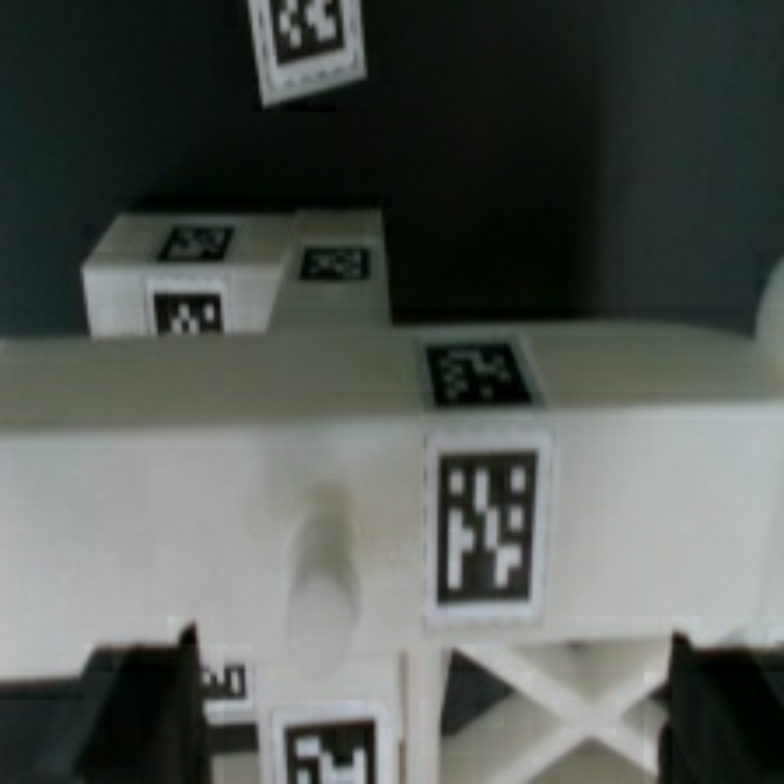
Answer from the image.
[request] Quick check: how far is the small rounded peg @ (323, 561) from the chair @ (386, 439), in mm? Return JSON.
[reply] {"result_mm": 18}
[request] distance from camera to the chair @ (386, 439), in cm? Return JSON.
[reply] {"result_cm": 10.4}
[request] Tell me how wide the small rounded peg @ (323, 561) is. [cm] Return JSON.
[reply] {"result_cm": 1.1}
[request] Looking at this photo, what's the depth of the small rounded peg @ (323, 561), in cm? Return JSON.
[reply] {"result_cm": 9.4}
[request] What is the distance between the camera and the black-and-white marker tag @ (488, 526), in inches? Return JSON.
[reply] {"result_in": 4.3}
